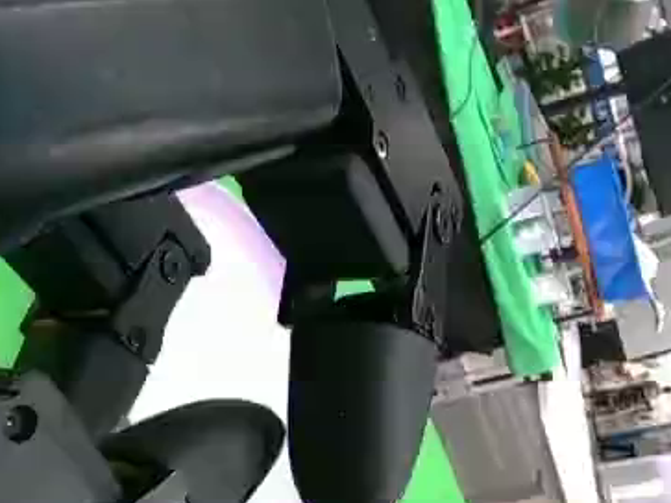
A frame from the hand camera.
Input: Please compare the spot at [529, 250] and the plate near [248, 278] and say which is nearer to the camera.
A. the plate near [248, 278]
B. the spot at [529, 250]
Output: A.
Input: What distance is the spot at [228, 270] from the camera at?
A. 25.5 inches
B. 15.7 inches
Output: B.
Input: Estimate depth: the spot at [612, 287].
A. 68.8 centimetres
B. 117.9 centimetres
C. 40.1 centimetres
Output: B.
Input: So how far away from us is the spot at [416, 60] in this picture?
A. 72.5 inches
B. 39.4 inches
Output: B.
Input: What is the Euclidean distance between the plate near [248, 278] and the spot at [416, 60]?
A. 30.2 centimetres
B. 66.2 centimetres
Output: B.
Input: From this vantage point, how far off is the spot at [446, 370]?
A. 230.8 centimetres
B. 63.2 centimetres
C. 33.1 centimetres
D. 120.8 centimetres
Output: D.
